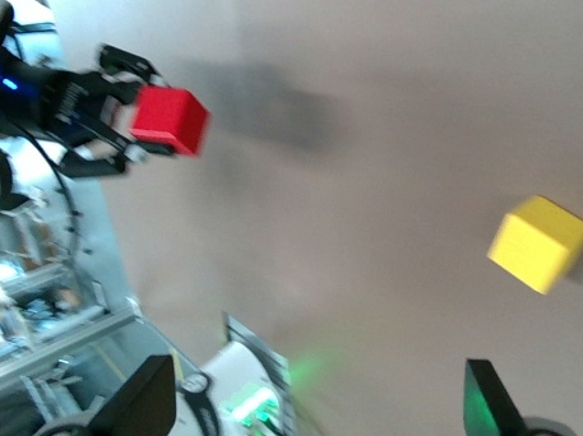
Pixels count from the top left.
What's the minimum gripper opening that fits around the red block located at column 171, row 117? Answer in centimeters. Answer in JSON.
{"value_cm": 6.7}
